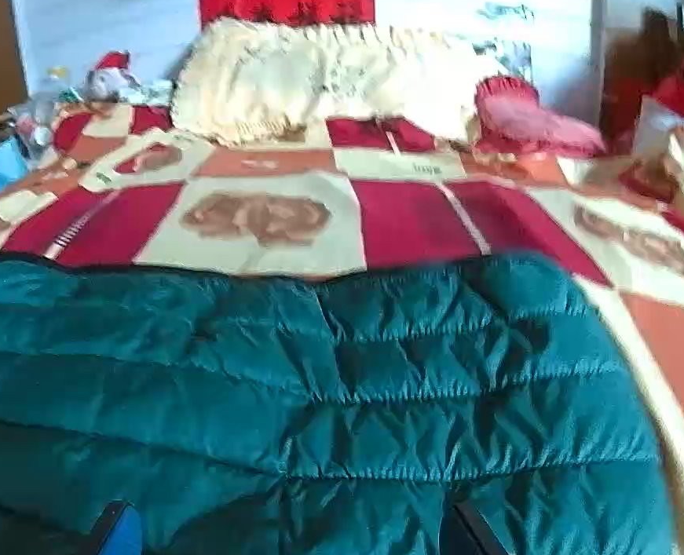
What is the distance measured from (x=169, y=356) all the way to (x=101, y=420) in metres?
0.04

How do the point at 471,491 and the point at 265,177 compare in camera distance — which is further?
the point at 265,177

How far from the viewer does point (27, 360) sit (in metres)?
0.20

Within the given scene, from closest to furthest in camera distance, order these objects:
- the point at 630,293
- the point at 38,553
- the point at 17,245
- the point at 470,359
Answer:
the point at 38,553, the point at 470,359, the point at 630,293, the point at 17,245

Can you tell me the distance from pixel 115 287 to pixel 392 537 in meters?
0.20

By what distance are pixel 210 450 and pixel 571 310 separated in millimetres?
195

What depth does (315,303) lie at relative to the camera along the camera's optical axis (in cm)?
26.3

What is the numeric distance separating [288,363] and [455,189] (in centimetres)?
53.9

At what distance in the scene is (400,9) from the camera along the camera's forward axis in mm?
1185

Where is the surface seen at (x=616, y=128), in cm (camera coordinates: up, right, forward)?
(45.4, 76.5, 116.0)

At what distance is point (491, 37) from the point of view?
1.18 metres

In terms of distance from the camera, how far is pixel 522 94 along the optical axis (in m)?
1.18

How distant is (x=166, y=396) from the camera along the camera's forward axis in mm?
184

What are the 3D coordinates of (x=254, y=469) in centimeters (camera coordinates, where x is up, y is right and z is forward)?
(-7.0, -3.2, 16.7)

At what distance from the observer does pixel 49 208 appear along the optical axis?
2.238ft

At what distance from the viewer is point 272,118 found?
1.12 m

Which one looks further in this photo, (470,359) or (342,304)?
(342,304)

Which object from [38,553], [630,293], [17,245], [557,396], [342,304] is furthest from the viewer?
[17,245]

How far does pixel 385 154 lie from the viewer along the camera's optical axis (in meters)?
1.04

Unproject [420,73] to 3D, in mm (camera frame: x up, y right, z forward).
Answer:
(530, 208, 1160)

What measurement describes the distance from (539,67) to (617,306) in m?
1.03

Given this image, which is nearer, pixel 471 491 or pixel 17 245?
pixel 471 491
